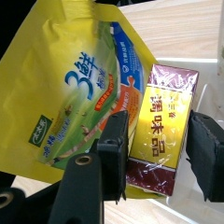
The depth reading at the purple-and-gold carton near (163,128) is ninety-one millimetres.
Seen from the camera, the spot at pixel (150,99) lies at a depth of ninety-six millimetres.
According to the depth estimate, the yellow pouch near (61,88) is one hundred thirty-three millimetres from the camera.
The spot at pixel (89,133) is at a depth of one hundred forty-eight millimetres.
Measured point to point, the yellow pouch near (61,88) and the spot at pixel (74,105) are fourteen millimetres apart.
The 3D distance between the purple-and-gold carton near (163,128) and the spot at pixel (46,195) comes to fifty-four millimetres.
